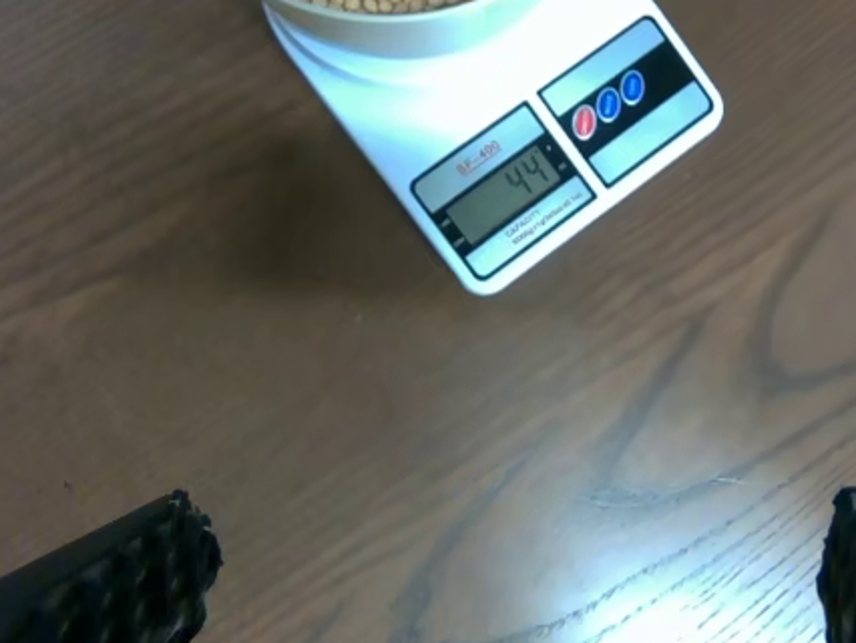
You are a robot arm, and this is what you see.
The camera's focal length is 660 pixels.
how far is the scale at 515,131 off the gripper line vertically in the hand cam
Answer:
15 millimetres up
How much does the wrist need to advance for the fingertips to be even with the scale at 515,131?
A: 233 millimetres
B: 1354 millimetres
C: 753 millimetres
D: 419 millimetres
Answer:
A
